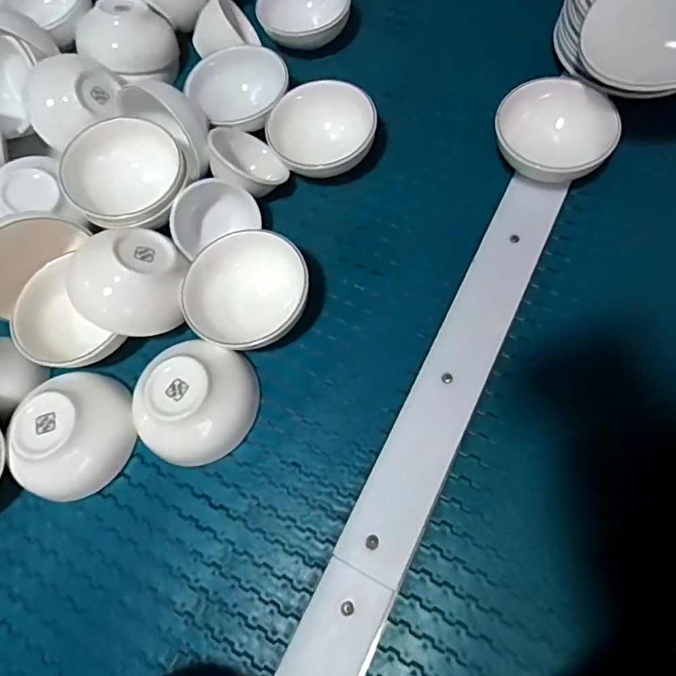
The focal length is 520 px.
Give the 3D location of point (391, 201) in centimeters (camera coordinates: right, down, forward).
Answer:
(5.8, -14.7, 53.9)

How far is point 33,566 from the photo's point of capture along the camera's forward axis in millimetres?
470

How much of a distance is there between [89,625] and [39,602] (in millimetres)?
49

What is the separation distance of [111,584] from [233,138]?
44.2 centimetres

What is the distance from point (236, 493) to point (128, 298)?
7.82 inches

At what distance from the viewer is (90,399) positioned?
0.469m

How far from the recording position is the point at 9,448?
1.530ft

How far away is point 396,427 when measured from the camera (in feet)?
1.516

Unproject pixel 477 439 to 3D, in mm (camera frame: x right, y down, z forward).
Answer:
(122, 85, 445)

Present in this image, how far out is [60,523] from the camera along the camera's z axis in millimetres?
480

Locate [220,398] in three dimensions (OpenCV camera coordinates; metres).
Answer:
(-0.099, 0.050, 0.460)

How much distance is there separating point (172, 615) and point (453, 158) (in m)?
0.505

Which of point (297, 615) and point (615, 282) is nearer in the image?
point (297, 615)

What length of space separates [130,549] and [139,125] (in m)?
0.409

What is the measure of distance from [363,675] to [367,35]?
0.673 meters

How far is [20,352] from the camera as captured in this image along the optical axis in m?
0.486

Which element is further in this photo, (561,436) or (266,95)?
(266,95)

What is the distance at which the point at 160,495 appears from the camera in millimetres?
473

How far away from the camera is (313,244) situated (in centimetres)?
53.5

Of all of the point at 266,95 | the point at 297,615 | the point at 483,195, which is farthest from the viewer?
the point at 266,95

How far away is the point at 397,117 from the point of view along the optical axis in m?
0.579

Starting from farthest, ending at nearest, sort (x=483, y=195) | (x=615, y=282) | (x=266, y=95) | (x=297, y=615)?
(x=266, y=95) → (x=483, y=195) → (x=615, y=282) → (x=297, y=615)

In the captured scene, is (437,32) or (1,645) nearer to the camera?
(1,645)
